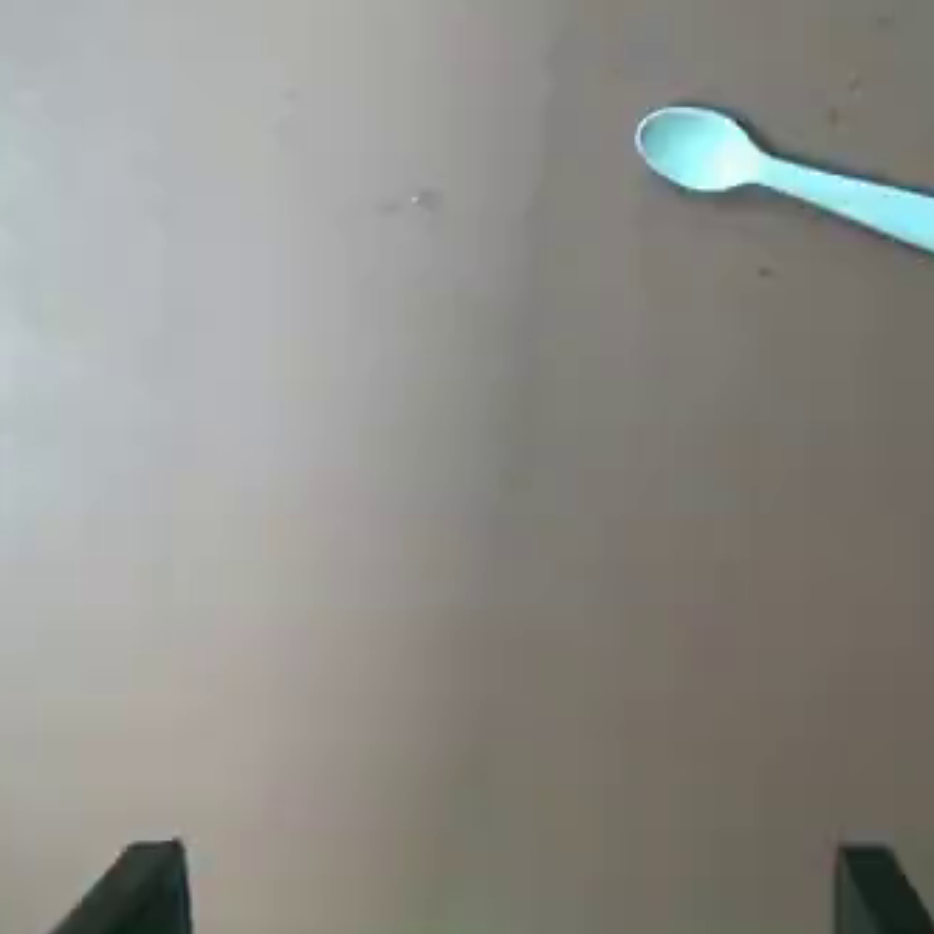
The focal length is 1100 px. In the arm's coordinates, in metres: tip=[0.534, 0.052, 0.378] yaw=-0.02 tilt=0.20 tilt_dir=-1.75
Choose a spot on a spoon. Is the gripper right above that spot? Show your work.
Spoon: pixel (811, 182)
Spot straight below the gripper: (592, 342)
Offset right in the image ≈ 0.097 m
Offset up in the image ≈ 0.072 m
Image right, in the arm's axes = (cos(yaw), sin(yaw)) = (cos(-0.02), sin(-0.02)) = (1.000, -0.020)
Image up, in the arm's axes = (-sin(yaw), cos(yaw)) = (0.020, 1.000)
Move = offset right × image right + offset up × image up = 0.097 × (1.000, -0.020) + 0.072 × (0.020, 1.000) = (0.098, 0.070) m
New position = tip + move = (0.534, 0.052) + (0.098, 0.070) = (0.632, 0.122) m
Distance to move = √(0.098² + 0.070²) = 0.120 m
Lined up (within 0.02 m)? 0.120 ≥ 0.02, so no
